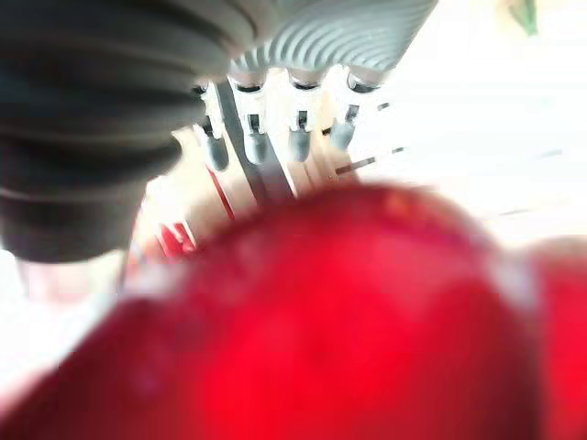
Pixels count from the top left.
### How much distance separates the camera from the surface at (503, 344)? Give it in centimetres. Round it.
Around 9 cm.

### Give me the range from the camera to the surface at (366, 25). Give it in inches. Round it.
Around 3 in.

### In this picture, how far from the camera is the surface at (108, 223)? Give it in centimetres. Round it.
Around 9 cm.

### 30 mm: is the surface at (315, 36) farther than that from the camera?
Yes.

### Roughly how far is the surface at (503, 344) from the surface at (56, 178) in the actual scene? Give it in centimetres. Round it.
Around 13 cm.

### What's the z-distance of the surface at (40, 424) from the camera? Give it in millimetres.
Around 89 mm.

